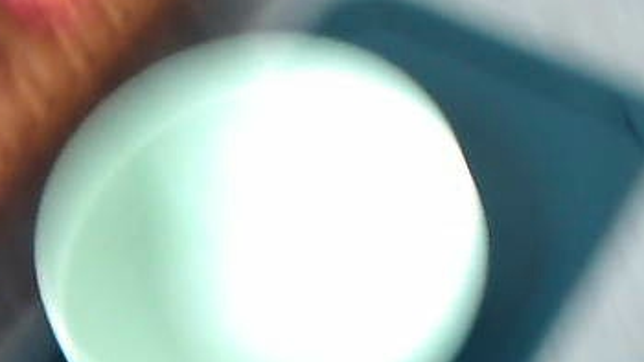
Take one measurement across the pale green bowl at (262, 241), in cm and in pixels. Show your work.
True span ≈ 13.0 cm
Edges: (53, 330), (467, 171)
Span in the image = √((467 - 53)² + (330 - 171)²) = 443 px
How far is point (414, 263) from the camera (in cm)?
27.8
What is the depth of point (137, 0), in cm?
32.1
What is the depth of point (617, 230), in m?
0.309
